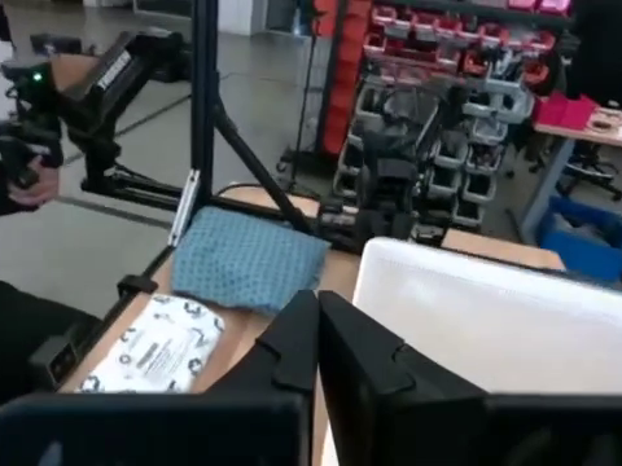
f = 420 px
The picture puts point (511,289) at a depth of 45cm.
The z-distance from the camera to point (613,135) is 192cm.
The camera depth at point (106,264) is 173cm.
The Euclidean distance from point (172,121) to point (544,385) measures 303cm.
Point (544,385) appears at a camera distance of 50cm.
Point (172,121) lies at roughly 305cm from the camera.
